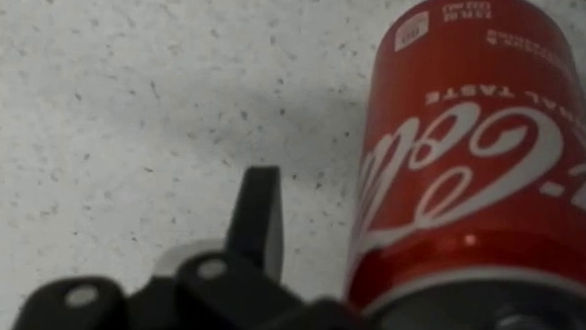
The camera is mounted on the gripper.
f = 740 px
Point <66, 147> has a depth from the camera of 10.2 in.
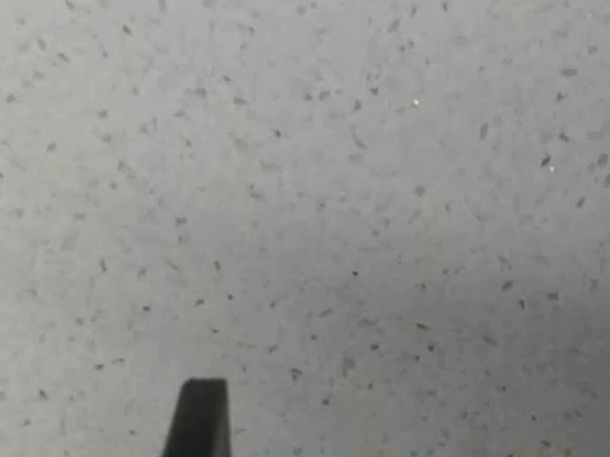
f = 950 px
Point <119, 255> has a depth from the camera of 10.5 in.
